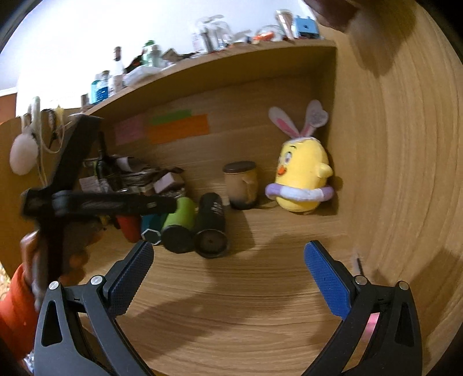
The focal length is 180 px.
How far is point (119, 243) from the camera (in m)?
0.387
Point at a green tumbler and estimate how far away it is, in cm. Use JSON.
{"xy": [176, 234], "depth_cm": 32.2}
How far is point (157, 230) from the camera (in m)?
0.358
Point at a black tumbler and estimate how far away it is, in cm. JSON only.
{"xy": [211, 242], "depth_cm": 30.7}
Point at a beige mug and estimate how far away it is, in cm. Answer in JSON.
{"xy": [240, 174], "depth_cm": 44.3}
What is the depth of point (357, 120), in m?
0.212
